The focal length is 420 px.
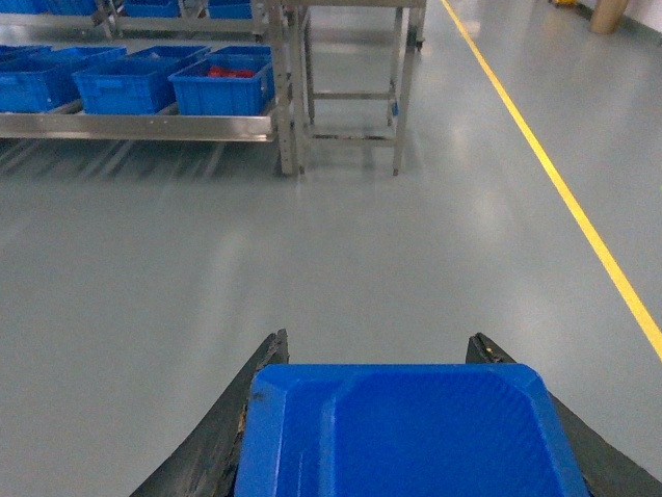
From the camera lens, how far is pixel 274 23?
5.239 feet

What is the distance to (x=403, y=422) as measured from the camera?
62mm

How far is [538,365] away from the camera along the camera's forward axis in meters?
1.243

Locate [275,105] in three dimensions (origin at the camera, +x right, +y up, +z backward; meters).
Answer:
(-0.238, 0.620, -1.841)

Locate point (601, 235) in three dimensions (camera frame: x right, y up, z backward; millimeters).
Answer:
(1128, 55, -1717)

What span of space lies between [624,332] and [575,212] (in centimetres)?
67.9

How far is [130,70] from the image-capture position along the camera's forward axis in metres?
2.071

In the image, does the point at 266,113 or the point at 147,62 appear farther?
the point at 147,62

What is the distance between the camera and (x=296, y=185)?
202.7 cm

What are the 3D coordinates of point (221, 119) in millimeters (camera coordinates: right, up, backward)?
(-446, 531, -1744)

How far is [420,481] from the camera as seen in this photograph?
0.059 metres

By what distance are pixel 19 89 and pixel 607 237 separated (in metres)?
2.528

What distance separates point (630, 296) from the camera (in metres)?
1.455

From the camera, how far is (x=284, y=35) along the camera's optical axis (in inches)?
66.53

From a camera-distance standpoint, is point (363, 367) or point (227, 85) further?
point (227, 85)

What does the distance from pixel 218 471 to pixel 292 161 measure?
6.633 ft

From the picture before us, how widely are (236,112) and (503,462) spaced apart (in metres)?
1.834

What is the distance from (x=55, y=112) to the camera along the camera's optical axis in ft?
5.855

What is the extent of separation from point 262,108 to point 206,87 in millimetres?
246

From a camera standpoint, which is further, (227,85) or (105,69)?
(105,69)

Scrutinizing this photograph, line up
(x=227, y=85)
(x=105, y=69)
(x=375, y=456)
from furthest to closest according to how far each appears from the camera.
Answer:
(x=105, y=69) > (x=227, y=85) > (x=375, y=456)

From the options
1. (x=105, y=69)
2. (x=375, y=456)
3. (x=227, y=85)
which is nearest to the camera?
(x=375, y=456)
